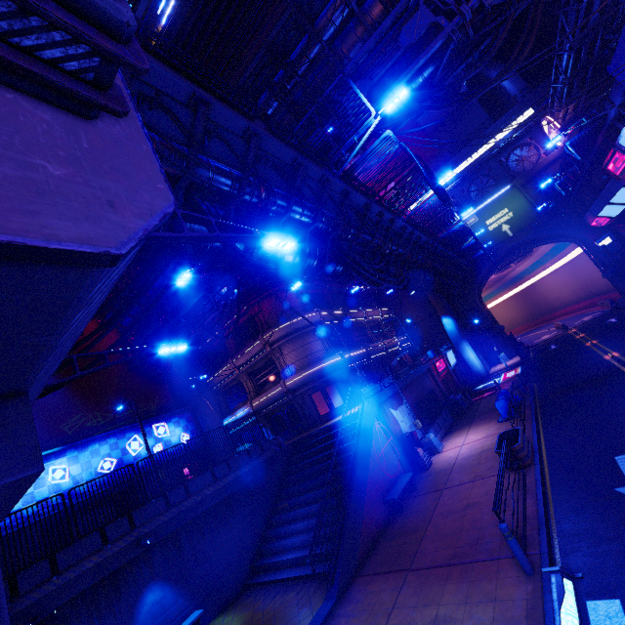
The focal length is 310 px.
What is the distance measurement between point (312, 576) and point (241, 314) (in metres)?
22.3

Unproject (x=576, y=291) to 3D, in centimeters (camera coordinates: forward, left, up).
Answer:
(4988, -4216, 335)

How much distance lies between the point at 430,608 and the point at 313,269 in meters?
10.7

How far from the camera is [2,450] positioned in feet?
10.8

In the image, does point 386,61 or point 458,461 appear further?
point 458,461

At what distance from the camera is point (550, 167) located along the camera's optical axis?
121 ft

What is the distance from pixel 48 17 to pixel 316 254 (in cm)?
1024

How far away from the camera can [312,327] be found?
28.8m

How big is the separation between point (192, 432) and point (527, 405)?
879 inches

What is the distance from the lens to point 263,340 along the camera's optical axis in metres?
28.4

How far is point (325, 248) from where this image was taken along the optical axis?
40.9 feet

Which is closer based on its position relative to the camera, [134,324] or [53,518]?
[134,324]

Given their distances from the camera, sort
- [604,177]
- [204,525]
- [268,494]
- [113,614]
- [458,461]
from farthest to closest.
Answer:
[604,177] → [268,494] → [458,461] → [204,525] → [113,614]

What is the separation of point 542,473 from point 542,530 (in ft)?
11.9

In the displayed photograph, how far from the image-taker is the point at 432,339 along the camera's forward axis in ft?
142

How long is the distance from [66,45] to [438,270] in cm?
2839

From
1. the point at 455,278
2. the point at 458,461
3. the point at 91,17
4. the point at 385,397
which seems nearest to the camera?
the point at 91,17

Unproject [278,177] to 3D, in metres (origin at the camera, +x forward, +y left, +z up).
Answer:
(9.70, 1.05, 4.20)

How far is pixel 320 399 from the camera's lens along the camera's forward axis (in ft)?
90.6

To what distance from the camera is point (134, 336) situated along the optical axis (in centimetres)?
2278

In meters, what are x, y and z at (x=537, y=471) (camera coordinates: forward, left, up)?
(11.35, -8.18, -5.76)

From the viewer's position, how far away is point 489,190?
42.5 metres
